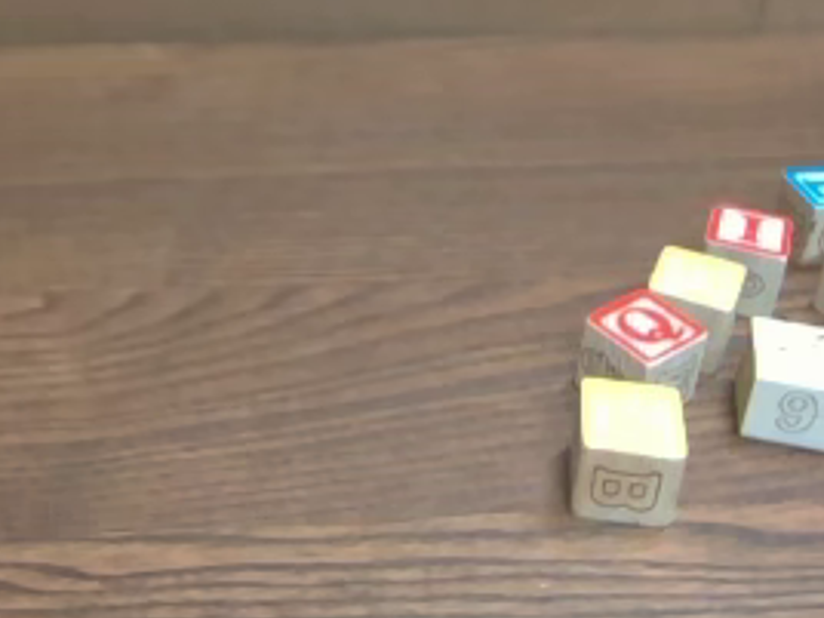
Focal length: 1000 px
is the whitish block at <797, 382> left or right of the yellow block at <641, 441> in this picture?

Right

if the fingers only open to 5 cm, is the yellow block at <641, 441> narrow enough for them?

Yes

